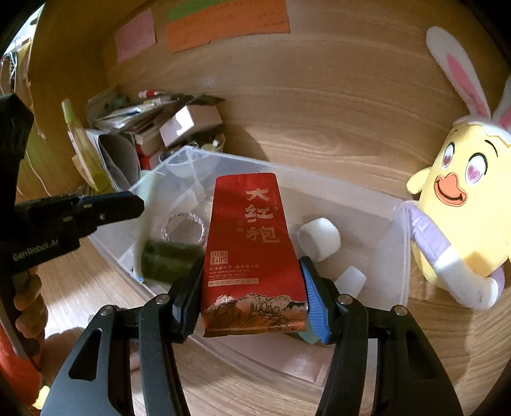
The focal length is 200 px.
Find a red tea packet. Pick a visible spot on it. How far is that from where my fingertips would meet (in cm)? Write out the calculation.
Where the fingertips would meet: at (253, 267), depth ≈ 12.9 cm
Red tea packet: at (252, 280), depth ≈ 9.6 cm
Forward = object depth − fingertip depth = 9.6 − 12.9 = -3.3 cm
Right of the fingertips ≈ -0.1 cm
Down from the fingertips ≈ -0.2 cm
Distance = √(forward² + right² + down²) = √((-3.3)² + (-0.1)² + (-0.2)²) = 3.3 cm
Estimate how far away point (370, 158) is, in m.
0.23
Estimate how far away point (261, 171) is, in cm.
19.5
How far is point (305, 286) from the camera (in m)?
0.10
